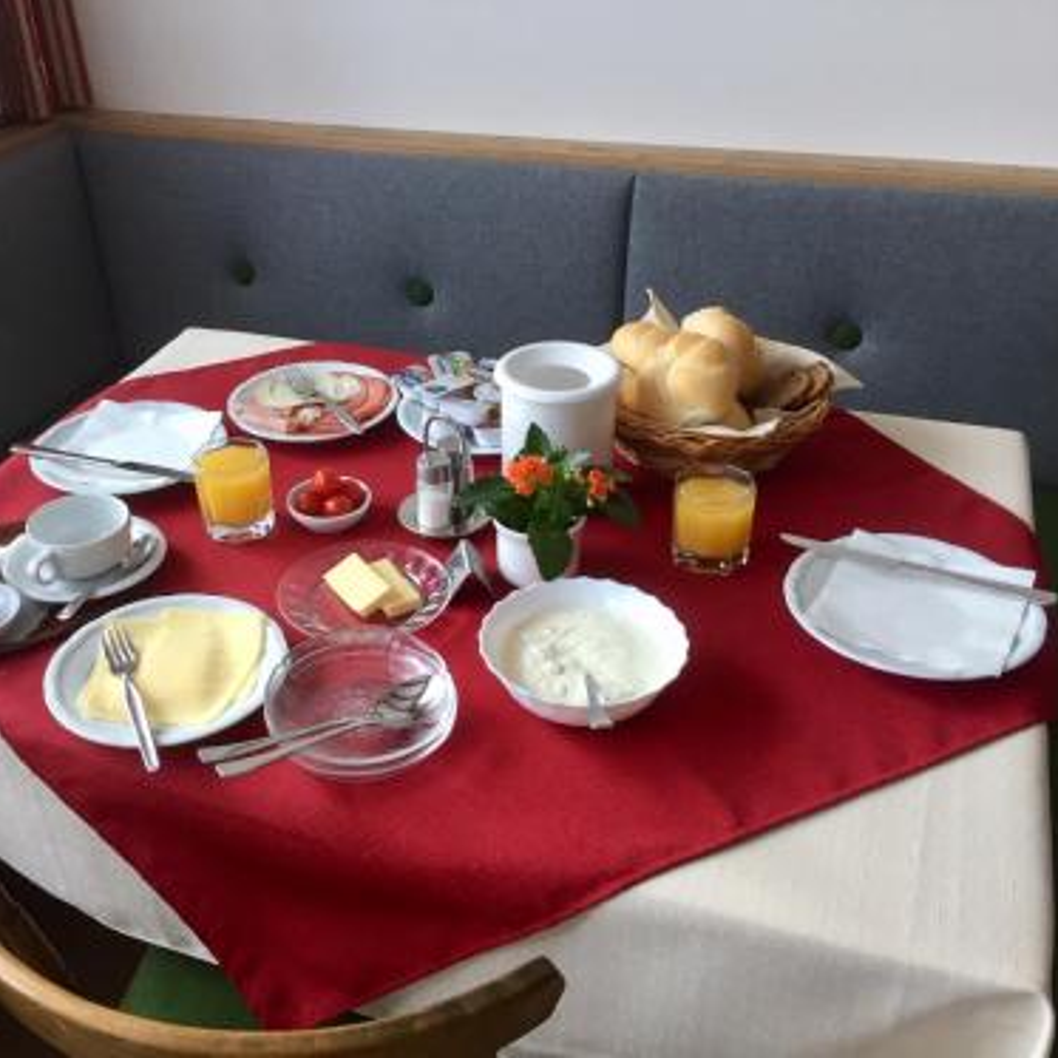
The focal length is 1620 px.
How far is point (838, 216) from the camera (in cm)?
178.1
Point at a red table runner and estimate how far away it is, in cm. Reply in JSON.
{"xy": [500, 764], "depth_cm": 108.8}
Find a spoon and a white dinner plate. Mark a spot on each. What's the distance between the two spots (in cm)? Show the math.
Spoon: pixel (333, 724), depth ≈ 110.9 cm
White dinner plate: pixel (875, 659), depth ≈ 114.8 cm
Offset in the image plane ≈ 38.4 cm
Depth offset = 114.8 − 110.9 = 3.9 cm
Straight-line distance = √(offset in the image plane² + depth offset²) = √(38.4² + 3.9²) = 38.6 cm
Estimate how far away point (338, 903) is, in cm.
107.8
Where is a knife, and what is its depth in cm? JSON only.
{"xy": [920, 568], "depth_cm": 122.4}
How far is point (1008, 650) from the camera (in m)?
1.149
